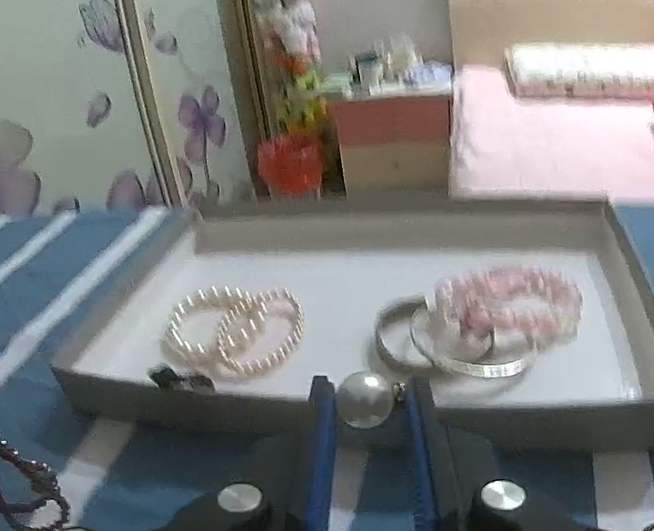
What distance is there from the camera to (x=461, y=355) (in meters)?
0.287

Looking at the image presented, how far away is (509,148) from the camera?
1.346 metres

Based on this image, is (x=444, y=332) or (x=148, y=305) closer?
(x=444, y=332)

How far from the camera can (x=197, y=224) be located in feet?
1.451

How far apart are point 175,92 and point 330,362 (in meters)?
1.641

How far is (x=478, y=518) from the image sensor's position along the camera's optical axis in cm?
7.4

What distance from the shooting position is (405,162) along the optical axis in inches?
80.66

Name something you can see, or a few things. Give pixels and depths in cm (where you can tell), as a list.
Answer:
- tray (551, 422): 20.8 cm
- red bracelet (25, 494)

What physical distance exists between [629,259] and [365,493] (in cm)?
21.0

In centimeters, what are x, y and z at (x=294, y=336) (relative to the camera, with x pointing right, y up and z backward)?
(-1.9, -4.2, -32.3)

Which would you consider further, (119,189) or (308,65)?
(308,65)

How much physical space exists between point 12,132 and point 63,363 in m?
1.049

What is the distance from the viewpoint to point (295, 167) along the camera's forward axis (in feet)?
6.739

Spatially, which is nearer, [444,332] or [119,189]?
[444,332]

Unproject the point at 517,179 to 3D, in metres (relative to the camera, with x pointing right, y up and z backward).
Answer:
(0.432, 0.197, -1.186)

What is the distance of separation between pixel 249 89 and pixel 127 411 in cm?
220.7

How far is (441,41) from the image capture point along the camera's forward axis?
209.1 centimetres

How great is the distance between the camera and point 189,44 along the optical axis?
179.5 centimetres
